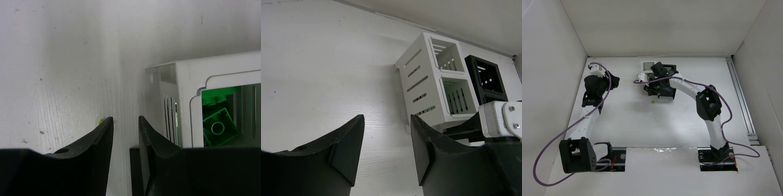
1. Estimate the true distance between pixel (272, 12) and pixel (376, 137). In inches, please.
13.6
2. Tell me how far into the scene the black bin at (487, 77) sits, measured from the camera. In inches, please.
16.2
3. How far from the containers at (424, 88) is the black bin at (487, 77), in inches?
8.1
4. How far is pixel (472, 58) to pixel (389, 6), in inches?
11.6
5. Which sits further from the lens, pixel (444, 114) or the containers at (424, 88)?
containers at (424, 88)
6. If I'm looking through this camera, how far away is pixel (272, 12), in inches?
13.2
